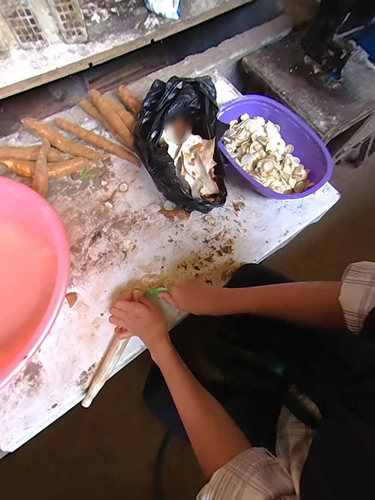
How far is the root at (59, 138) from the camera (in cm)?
57.7
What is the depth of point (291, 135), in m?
0.530
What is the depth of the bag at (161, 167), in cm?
53.9
